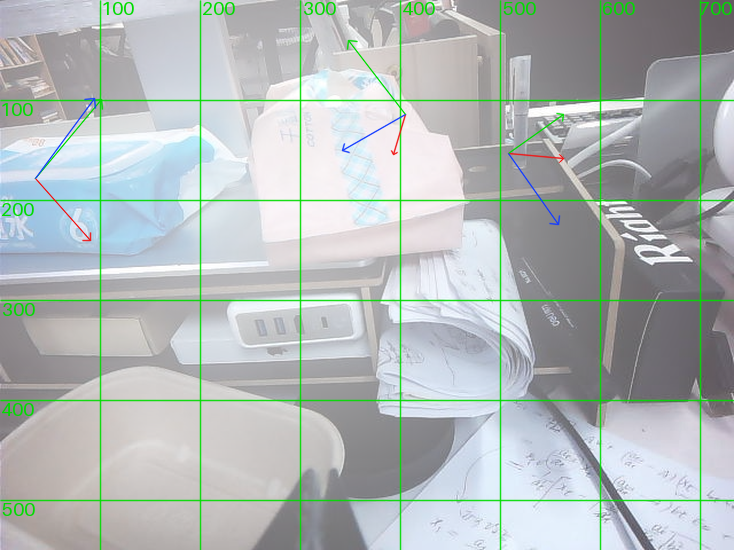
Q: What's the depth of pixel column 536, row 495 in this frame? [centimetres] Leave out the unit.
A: 27.7
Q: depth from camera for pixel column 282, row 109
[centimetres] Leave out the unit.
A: 29.2
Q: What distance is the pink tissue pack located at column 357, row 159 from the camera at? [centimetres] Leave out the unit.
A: 27.0
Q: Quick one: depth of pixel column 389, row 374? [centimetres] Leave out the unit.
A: 28.2
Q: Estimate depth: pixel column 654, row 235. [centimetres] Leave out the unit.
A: 34.0
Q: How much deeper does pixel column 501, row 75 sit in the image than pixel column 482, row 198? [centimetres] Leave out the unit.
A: 8.0
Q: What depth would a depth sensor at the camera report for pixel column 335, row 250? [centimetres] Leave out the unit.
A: 26.4
